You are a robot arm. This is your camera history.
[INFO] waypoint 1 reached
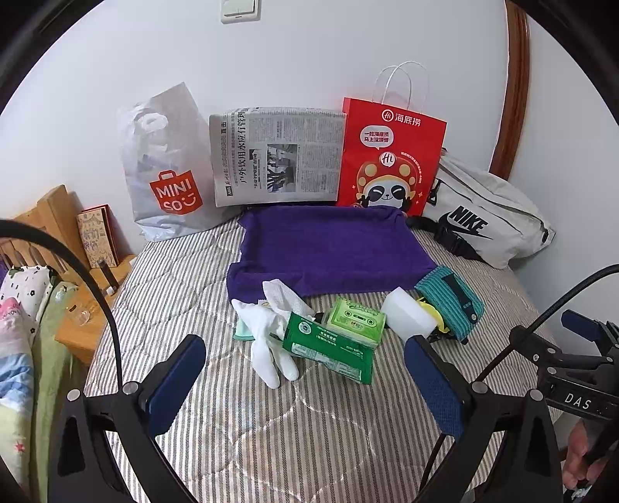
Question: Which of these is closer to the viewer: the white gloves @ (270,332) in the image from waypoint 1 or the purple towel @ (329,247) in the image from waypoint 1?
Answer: white gloves

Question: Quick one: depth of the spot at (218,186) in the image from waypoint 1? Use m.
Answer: 0.400

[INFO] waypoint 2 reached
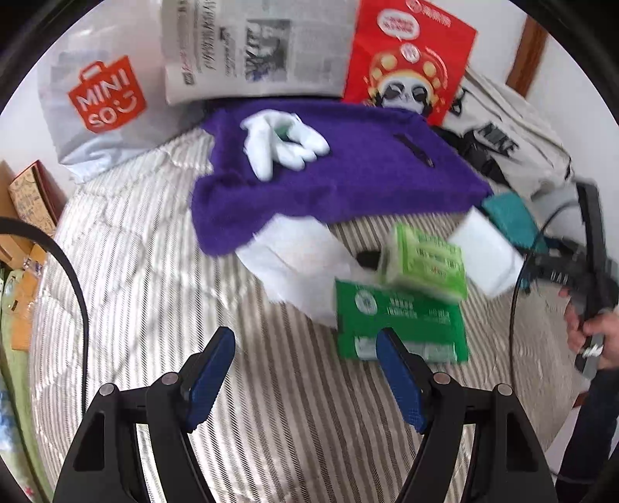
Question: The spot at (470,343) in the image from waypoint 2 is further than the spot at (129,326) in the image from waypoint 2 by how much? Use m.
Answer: 0.023

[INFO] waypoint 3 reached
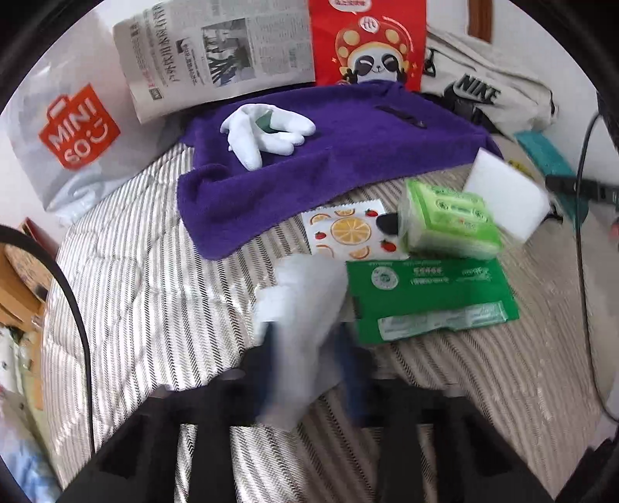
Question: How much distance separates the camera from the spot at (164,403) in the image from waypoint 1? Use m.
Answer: 0.065

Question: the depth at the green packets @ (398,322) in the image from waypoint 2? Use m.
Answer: 0.153

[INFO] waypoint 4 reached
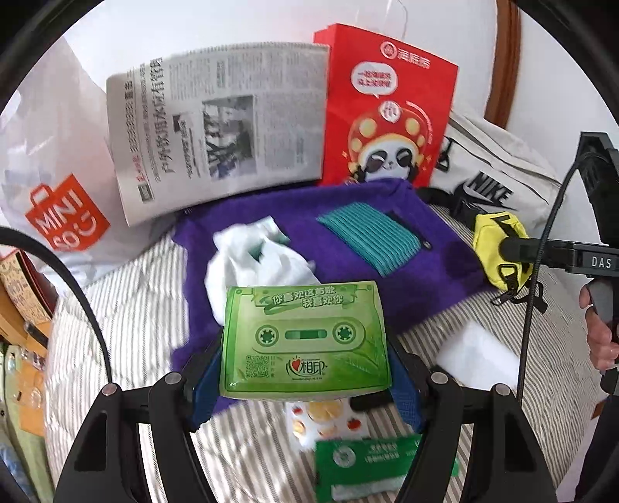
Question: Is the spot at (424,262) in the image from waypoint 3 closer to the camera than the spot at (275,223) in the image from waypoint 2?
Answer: yes

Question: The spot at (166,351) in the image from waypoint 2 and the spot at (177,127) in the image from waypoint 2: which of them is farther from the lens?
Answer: spot at (177,127) in the image from waypoint 2

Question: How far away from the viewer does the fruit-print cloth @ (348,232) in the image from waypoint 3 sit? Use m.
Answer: 0.164

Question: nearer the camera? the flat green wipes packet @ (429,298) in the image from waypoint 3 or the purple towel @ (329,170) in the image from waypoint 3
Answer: flat green wipes packet

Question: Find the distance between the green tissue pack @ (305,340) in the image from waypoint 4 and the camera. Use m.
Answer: 0.094

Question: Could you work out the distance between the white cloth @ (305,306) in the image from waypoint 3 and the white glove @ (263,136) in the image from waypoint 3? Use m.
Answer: 0.179

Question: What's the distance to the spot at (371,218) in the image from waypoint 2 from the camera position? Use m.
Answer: 0.224

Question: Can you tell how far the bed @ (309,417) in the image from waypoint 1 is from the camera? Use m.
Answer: 0.233

